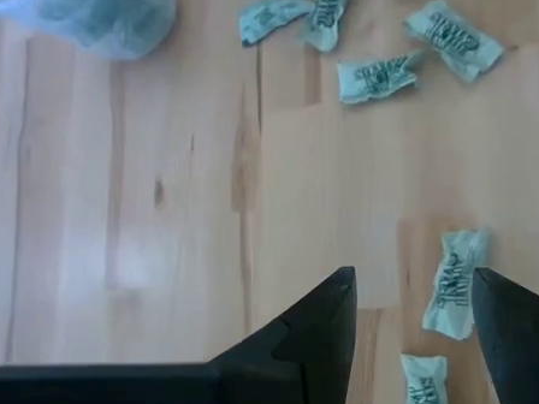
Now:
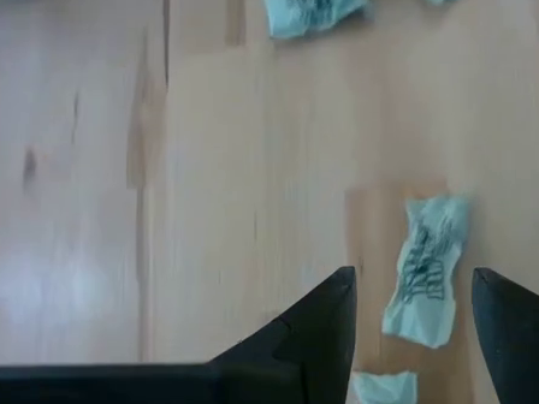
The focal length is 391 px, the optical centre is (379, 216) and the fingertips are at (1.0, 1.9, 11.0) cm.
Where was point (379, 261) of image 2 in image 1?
[421, 276]
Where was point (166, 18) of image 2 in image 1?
[259, 80]
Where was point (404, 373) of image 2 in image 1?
[438, 356]
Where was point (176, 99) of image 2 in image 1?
[269, 146]
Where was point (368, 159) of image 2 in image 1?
[414, 198]
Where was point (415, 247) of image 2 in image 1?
[448, 267]
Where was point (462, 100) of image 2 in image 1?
[486, 156]
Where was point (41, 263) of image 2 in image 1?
[169, 265]
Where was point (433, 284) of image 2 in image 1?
[460, 294]
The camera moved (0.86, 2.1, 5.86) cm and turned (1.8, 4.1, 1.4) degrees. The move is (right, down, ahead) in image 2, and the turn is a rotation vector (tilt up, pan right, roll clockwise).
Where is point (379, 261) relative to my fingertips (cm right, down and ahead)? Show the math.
Same point in image 1: (421, 276)
Lens distortion: small
Corrected for the turn = (421, 276) rotated by (-1.8, -4.1, -1.4) degrees = (395, 288)
Parallax in y = 288 − 261 = 27 px
Pixels from centre = 288 − 216 = 72 px
Depth = (focal length × move down − pixels from centre × move ahead) ÷ parallax = (391 × 2.1 − 72 × 5.86) ÷ 27 = (821.1 − 421.92) ÷ 27 = 399.18 ÷ 27 = 14.8 cm
Right of the camera = (x − centre x) × depth ÷ focal length = (379 − 379) × 14.8 ÷ 391 = 0.0 cm
Down from the camera = (y − centre y) × depth ÷ focal length = (261 − 216) × 14.8 ÷ 391 = 1.7 cm
From the fingertips = (right, down, depth) − fingertips = (0.0, 1.7, 14.8) − (1.0, 1.9, 11.0) = (-1.0, -0.2, 3.8) cm
Would the fingertips close on that exact spot? no
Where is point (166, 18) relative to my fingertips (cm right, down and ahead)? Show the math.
Same point in image 1: (259, 80)
Lens distortion: small
Corrected for the turn = (259, 80) rotated by (-1.8, -4.1, -1.4) degrees = (226, 94)
Parallax in y = 94 − 18 = 76 px
Pixels from centre = 94 − 216 = -122 px
Depth = (focal length × move down − pixels from centre × move ahead) ÷ parallax = (391 × 2.1 − (-122) × 5.86) ÷ 76 = (821.1 − (-714.92)) ÷ 76 = 1536.02 ÷ 76 = 20.2 cm
Right of the camera ≈ -11.1 cm
Down from the camera ≈ -10.3 cm
From the fingertips = (right, down, depth) − fingertips = (-11.1, -10.3, 20.2) − (1.0, 1.9, 11.0) = (-12.1, -12.2, 9.2) cm
Would the fingertips close on that exact spot? no
